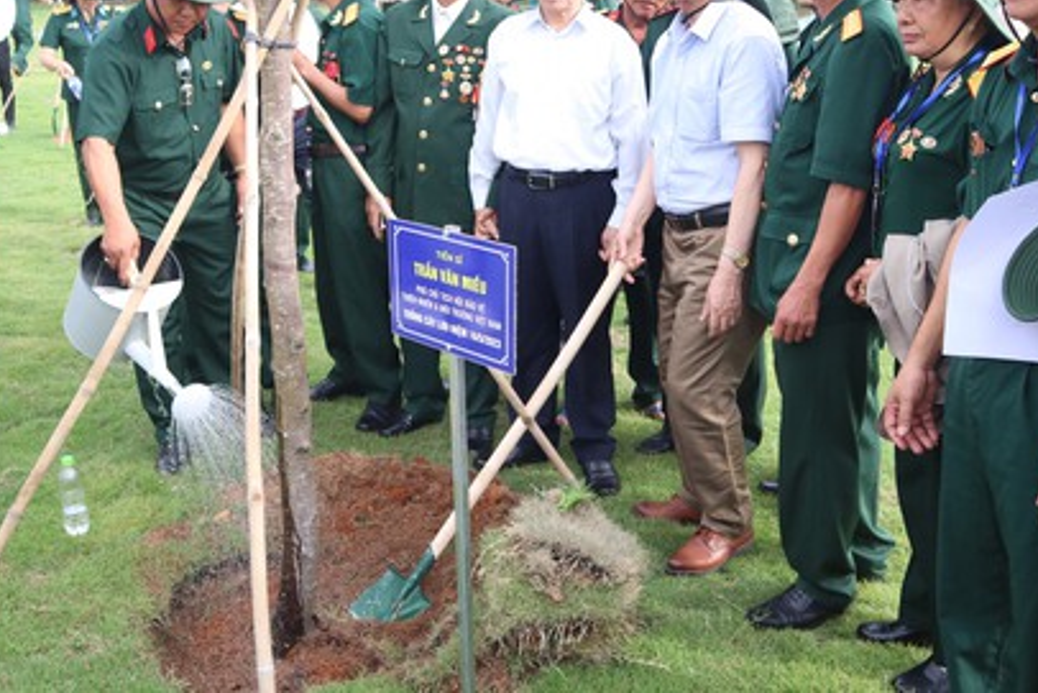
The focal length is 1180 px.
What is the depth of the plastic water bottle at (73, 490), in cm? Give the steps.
Opposite edges: (68, 453), (77, 537)
Actual span ≈ 33.0 cm
Apparent span = √((77 - 68)² + (537 - 453)²) = 84 px
Depth = focal length · actual span / apparent span = 1180 · 33.0 / 84 = 463.6 cm
